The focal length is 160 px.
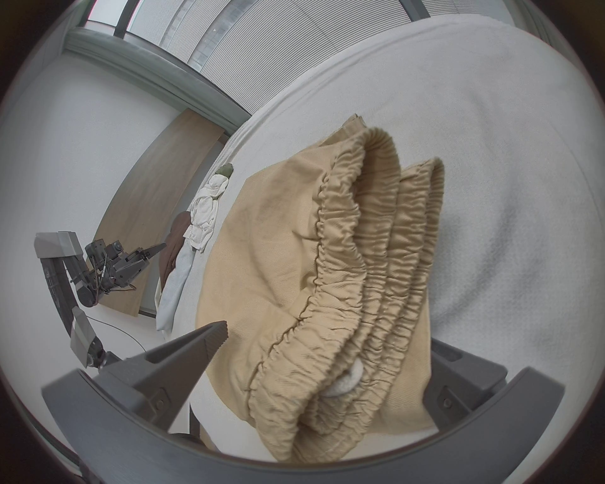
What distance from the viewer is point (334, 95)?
0.236 m

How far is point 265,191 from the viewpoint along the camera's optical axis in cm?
14.0

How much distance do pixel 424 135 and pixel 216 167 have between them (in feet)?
3.296

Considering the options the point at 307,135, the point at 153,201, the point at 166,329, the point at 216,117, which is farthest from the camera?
the point at 216,117

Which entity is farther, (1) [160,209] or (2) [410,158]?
(1) [160,209]

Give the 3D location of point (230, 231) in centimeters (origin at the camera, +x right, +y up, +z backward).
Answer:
(-8.5, 1.4, -18.6)

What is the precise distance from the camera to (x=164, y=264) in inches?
18.80

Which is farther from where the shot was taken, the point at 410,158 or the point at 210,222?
the point at 210,222

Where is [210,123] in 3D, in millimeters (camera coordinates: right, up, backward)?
(-751, 980, -1055)

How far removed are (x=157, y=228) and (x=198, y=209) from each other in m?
0.660

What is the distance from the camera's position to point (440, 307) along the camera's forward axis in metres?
0.060

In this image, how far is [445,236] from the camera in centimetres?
6.9

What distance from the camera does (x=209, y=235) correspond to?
375mm

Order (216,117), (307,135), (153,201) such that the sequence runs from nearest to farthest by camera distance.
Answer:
(307,135) → (153,201) → (216,117)

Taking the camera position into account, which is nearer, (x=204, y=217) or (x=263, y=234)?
(x=263, y=234)

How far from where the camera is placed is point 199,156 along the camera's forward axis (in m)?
0.996

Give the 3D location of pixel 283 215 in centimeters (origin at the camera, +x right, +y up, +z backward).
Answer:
(-1.4, 2.1, -12.5)

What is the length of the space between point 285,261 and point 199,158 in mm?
1313

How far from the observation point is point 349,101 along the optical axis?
191 mm

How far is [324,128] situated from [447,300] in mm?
240

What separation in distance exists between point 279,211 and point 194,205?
453 millimetres

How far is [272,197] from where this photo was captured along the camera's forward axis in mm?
133

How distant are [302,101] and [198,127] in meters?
1.175
